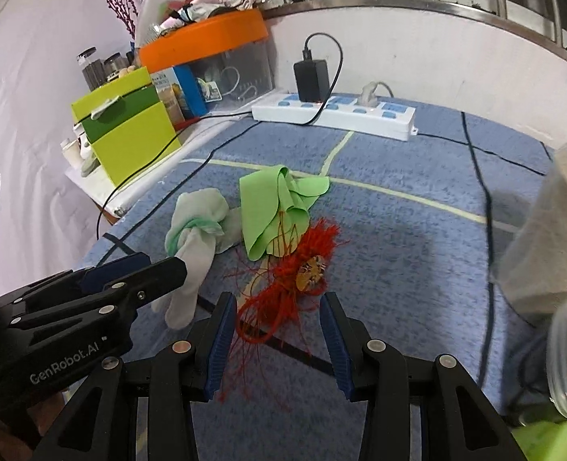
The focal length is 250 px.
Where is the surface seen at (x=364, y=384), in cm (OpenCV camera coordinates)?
(2.6, 4.8, 6.3)

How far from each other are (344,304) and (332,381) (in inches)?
1.98

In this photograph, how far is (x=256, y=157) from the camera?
0.963ft

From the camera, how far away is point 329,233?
0.623 feet

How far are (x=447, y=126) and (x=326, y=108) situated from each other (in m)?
0.188

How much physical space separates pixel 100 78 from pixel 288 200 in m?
0.949

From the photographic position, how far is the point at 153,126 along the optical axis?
13.78 inches

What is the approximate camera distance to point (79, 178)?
50.6 centimetres

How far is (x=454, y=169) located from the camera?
8.61 inches

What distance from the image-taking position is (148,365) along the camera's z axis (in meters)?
0.067

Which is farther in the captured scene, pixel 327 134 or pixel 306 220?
pixel 327 134

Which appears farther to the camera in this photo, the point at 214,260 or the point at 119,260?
the point at 214,260

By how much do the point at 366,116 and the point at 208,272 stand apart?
0.883ft

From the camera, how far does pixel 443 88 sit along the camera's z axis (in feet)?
1.166

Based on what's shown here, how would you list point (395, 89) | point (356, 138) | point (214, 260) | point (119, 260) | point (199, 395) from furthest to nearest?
point (395, 89), point (356, 138), point (214, 260), point (119, 260), point (199, 395)

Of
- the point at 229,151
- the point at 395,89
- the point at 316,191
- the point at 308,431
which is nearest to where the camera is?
the point at 308,431

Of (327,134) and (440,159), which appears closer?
(440,159)

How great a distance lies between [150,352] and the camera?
14.5cm

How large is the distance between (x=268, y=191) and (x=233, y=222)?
4.1cm

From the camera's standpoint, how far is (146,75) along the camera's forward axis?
12.49 inches

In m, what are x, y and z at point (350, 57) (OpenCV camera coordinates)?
(0.148, -0.373, 0.425)

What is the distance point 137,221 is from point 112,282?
0.174 metres

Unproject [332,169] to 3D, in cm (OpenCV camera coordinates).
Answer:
(5.1, -6.4, 24.9)
